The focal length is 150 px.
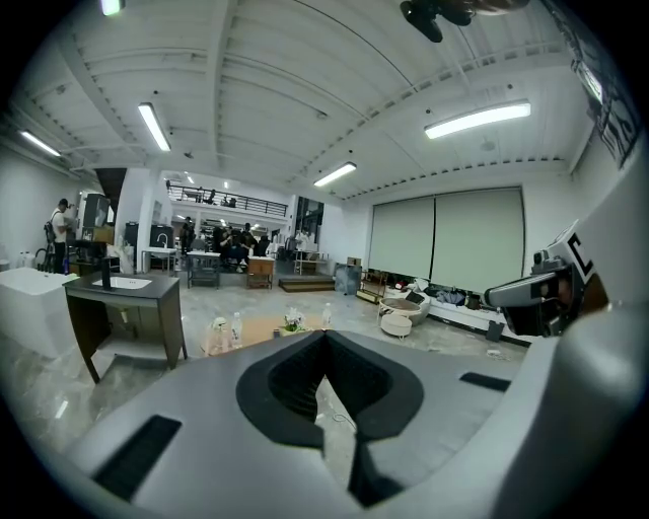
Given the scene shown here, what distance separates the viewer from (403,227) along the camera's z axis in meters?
3.432

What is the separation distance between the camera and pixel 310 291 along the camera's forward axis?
3.928 meters

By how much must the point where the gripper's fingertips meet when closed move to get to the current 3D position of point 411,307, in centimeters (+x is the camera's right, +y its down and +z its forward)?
(149.3, 79.9, 220.3)

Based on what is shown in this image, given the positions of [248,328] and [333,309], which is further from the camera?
[333,309]

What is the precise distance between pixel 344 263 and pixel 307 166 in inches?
118.34

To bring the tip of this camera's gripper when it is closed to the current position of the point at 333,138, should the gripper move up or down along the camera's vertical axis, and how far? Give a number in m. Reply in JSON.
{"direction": "up", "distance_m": 1.934}

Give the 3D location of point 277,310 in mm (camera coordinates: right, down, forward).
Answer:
(-775, 912, 2478)

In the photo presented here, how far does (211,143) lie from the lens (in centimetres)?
182.1

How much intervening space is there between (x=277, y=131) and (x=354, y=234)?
11.024 feet

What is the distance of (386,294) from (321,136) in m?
3.507

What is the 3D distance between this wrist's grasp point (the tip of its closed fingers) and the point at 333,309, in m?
2.881

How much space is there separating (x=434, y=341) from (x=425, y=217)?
251.8 centimetres

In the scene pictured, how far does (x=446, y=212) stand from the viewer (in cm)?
257.9

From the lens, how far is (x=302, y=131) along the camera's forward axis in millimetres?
1920

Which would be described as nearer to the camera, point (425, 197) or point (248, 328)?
point (248, 328)

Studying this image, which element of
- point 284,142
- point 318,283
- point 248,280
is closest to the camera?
point 284,142

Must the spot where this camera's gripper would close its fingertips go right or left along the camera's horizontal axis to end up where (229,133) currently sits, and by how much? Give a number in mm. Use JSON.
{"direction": "left", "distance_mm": 1538}

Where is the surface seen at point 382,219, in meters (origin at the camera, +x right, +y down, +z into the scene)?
(1.632, -1.038, 3.923)

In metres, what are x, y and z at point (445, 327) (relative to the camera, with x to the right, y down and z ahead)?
(2.190, 1.257, 2.146)

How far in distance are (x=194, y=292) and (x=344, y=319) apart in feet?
9.731

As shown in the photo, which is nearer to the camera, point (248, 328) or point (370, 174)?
point (248, 328)

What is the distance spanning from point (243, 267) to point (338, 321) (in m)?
2.819

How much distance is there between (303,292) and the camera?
3799 millimetres

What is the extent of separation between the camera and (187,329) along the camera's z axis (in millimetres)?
1366

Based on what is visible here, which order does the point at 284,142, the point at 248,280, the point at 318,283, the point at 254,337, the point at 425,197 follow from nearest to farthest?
1. the point at 254,337
2. the point at 284,142
3. the point at 425,197
4. the point at 248,280
5. the point at 318,283

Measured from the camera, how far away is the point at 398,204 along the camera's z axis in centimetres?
352.4

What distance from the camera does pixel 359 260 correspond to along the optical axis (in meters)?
4.292
